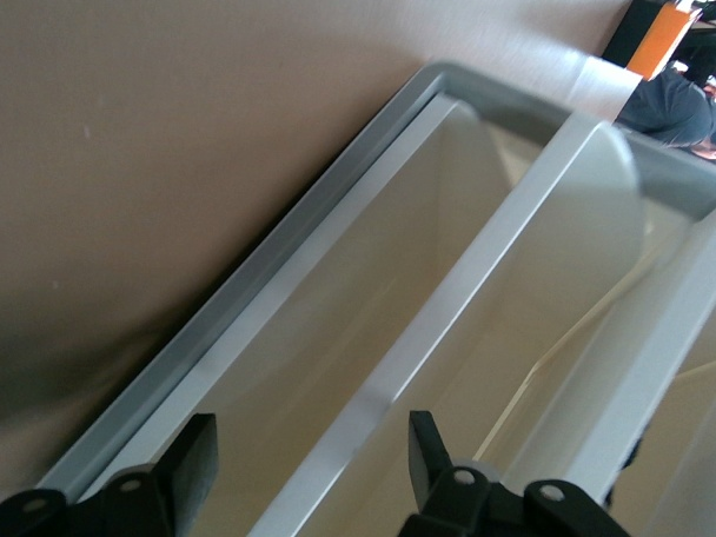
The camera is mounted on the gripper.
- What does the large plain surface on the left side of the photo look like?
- It is a smooth, brownish surface with a slight sheen and a darker shadowed area.
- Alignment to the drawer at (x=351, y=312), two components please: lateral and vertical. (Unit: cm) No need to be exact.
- Needs 1cm to the right and 3cm up to point at the drawer at (x=351, y=312).
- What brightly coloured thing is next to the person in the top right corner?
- An orange and black object is next to the person.
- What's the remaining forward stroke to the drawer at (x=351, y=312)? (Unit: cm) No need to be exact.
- 8cm ahead.
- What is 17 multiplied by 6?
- 17 multiplied by 6 is 102.
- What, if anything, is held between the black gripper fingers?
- Nothing appears to be held between the gripper fingers.
